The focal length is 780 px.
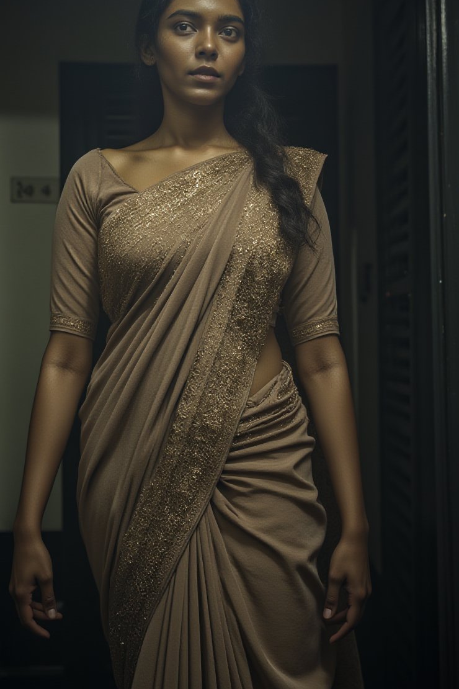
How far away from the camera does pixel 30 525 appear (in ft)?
4.44

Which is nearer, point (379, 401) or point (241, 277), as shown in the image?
point (241, 277)

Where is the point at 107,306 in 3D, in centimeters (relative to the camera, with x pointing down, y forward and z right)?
(-7, 138, -22)

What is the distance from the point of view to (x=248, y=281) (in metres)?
1.33

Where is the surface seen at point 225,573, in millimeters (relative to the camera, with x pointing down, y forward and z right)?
(373, 1284, -7)

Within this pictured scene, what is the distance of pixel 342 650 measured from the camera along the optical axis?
1425 millimetres

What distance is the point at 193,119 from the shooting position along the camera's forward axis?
141 centimetres

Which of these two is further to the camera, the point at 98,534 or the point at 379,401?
the point at 379,401

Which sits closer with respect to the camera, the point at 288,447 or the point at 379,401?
the point at 288,447

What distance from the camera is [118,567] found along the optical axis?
1.31 m

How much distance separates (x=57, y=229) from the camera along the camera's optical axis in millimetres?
1404

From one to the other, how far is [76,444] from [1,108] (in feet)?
2.20

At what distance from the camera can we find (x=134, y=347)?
4.36 ft

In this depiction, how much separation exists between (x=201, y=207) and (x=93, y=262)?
220 mm

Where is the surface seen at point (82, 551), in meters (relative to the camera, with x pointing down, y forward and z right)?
(0.39, 1.46, -0.27)

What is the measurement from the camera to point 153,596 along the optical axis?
50.4 inches

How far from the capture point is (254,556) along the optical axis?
1.30 metres

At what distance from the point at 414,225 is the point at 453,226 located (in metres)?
0.09

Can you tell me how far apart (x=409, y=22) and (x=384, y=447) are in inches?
32.2

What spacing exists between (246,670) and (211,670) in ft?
0.20

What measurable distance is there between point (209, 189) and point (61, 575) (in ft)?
2.49
